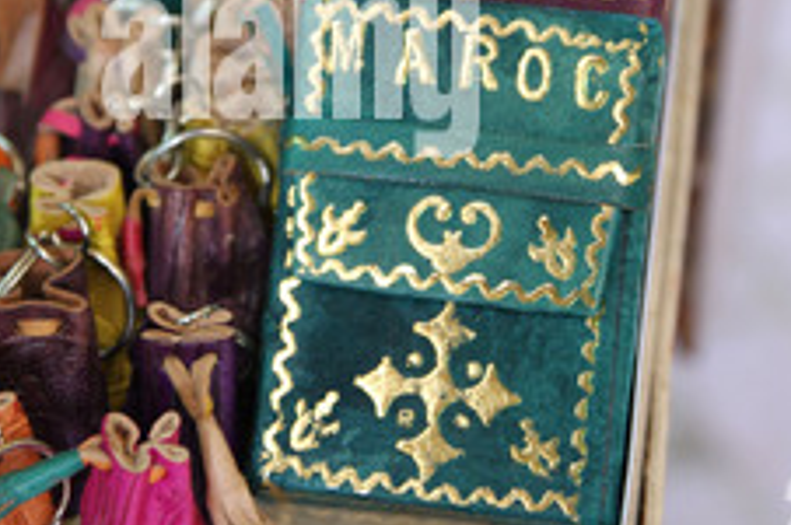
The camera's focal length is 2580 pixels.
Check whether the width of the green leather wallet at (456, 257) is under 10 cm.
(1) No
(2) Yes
2

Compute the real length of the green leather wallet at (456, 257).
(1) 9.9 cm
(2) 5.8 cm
1

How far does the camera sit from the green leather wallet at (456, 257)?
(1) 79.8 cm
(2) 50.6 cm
2

